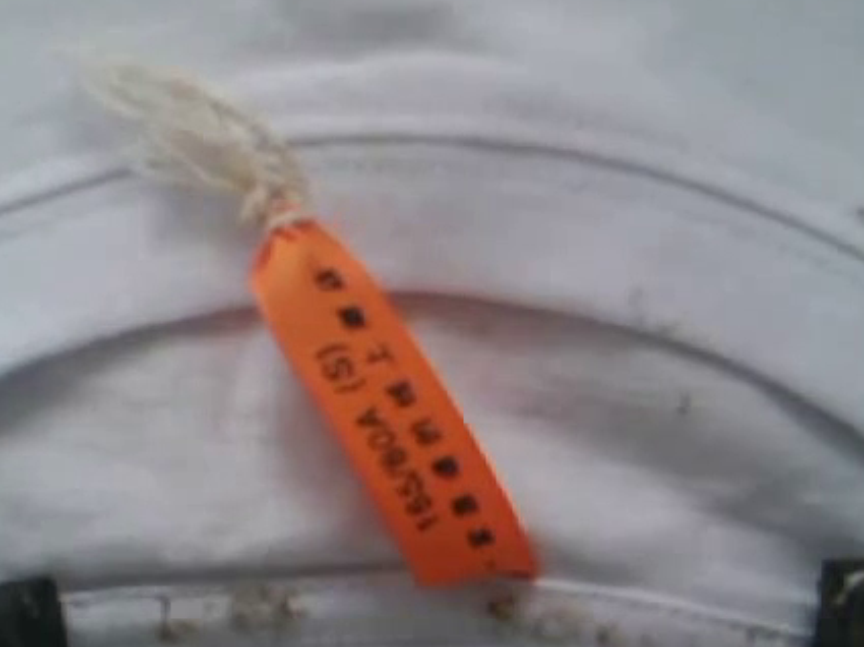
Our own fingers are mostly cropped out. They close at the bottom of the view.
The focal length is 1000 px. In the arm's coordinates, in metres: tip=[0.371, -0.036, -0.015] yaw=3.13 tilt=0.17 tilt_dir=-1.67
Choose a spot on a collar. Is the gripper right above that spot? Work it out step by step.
Collar: pixel (452, 635)
Where the gripper would land: (441, 645)
Error right in the image ≈ 0.001 m
Error up in the image ≈ 0.002 m
Image right, in the arm's axes = (cos(yaw), sin(yaw)) = (cos(3.13), sin(3.13)) = (-1.000, 0.012)
Image up, in the arm's axes = (-sin(yaw), cos(yaw)) = (-0.012, -1.000)
Move = error right × image right + error up × image up = 0.001 × (-1.000, 0.012) + 0.002 × (-0.012, -1.000) = (-0.001, -0.002) m
New position = tip + move = (0.371, -0.036) + (-0.001, -0.002) = (0.370, -0.038) m
Length of the move = √((-0.001)² + (-0.002)²) = 0.002 m
Lined up (within 0.02 m)? 0.002 < 0.02, so yes
